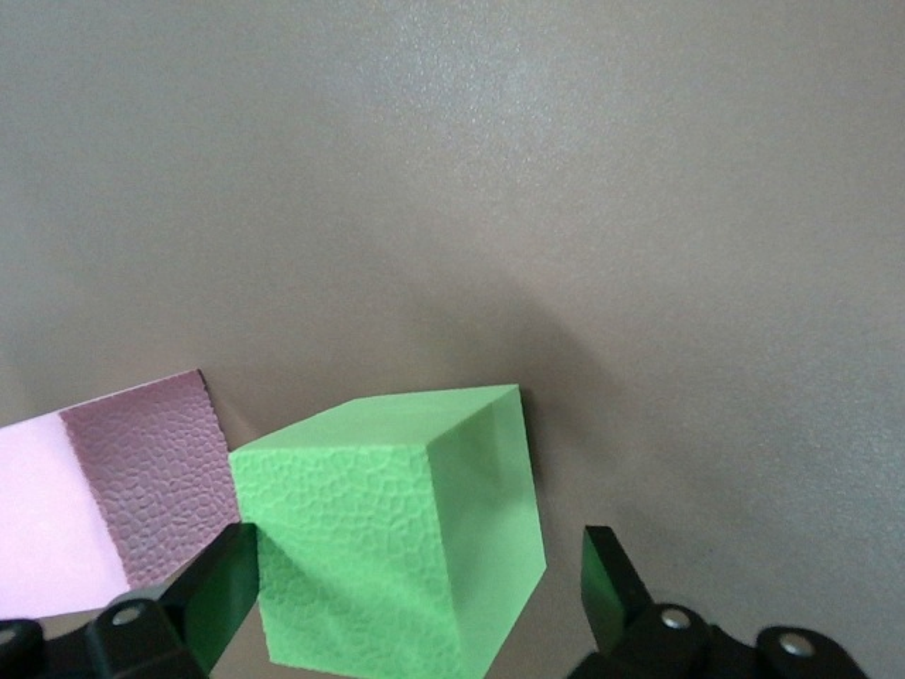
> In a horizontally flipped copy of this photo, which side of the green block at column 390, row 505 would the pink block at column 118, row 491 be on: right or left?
right
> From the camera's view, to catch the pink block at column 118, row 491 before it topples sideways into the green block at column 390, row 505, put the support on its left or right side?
right
